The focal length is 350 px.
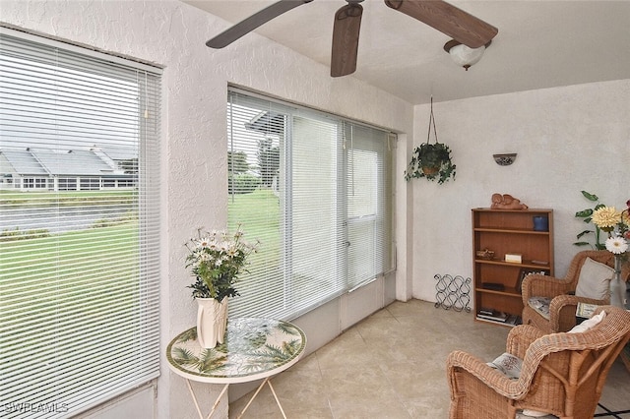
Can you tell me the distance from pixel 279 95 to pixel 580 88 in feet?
10.4

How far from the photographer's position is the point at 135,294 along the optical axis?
1.85m

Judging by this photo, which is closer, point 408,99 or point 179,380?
point 179,380

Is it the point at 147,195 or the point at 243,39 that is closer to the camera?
the point at 147,195

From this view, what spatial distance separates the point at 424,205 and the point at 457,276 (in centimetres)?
99

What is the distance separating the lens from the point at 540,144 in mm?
3785

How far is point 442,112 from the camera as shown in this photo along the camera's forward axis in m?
4.35

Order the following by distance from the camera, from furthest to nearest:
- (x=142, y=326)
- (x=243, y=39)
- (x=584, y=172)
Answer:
(x=584, y=172), (x=243, y=39), (x=142, y=326)

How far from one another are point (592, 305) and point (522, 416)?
143cm

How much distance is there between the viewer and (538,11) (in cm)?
208

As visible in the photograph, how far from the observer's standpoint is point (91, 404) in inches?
65.1

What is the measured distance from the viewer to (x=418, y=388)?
259 centimetres

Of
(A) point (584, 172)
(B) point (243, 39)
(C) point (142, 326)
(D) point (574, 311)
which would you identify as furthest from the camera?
(A) point (584, 172)

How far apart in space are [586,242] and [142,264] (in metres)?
4.10

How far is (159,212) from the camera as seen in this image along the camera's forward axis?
194 centimetres

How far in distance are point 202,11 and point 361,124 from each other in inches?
79.6

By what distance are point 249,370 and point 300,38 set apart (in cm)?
216

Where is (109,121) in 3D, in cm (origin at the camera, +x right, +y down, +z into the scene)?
(-102, -44, 172)

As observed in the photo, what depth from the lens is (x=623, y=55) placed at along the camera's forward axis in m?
2.79

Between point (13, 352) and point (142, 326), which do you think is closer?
point (13, 352)

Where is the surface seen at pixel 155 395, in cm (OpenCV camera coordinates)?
(-89, 104, 192)

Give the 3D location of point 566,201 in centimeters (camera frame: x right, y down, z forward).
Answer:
(268, -9, 368)

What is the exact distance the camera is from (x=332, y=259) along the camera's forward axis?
3.33 metres
